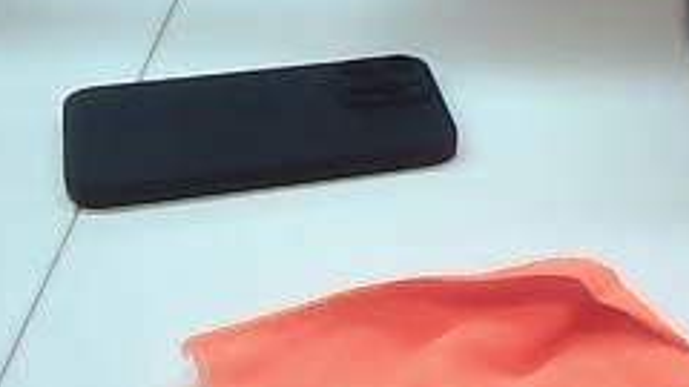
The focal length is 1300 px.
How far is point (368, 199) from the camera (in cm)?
53.3
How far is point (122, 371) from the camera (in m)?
0.45
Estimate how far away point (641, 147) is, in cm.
57.2
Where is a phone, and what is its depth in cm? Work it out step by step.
Pixel: (262, 127)
Edge pixels: (65, 151), (446, 104)
Size in pixels = sqrt((446 - 65)**2 + (151 - 104)**2) = 384 px
Physical size ~ 16.2 cm
Depth = focal length * physical size / size in pixels = 1300 * 16.2 / 384 = 54.8 cm
